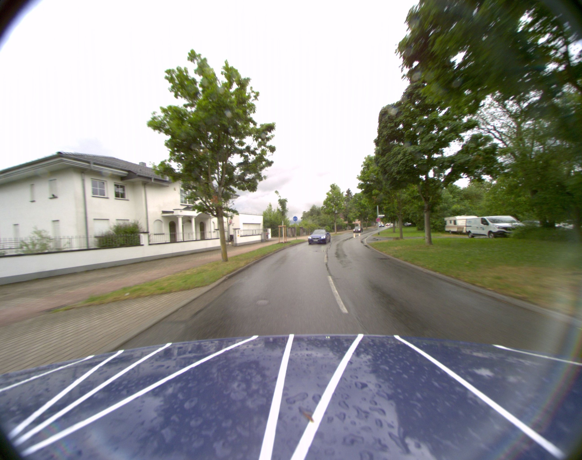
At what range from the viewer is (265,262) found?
34.4 feet

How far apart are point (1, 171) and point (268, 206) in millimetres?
26602

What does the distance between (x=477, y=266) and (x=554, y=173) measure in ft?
24.3

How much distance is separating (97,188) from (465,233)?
41228 mm

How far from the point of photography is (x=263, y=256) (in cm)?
1193

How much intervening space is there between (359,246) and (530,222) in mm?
10768

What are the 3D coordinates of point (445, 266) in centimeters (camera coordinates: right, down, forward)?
(561, 123, 750)

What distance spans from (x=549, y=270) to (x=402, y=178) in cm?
694

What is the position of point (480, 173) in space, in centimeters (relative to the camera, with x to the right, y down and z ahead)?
(1119, -350, 1212)

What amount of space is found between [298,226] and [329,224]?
468 inches

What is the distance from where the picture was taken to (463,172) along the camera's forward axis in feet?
34.1

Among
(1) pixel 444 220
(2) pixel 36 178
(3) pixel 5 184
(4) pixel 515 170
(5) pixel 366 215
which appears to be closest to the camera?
(4) pixel 515 170

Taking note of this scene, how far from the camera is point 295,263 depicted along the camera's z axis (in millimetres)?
9805

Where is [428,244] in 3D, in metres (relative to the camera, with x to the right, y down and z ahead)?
(8.48, 0.73, 12.75)

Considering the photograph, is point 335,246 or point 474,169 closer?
point 474,169

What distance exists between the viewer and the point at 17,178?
49.5 ft

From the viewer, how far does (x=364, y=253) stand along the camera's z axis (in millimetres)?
12971

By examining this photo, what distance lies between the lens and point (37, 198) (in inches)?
596

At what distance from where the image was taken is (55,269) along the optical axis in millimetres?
8880

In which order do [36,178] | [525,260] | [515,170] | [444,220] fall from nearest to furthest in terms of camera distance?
[525,260] < [515,170] < [36,178] < [444,220]

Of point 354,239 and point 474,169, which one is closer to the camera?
point 474,169

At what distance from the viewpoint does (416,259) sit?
9.05 metres

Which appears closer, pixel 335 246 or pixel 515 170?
pixel 515 170
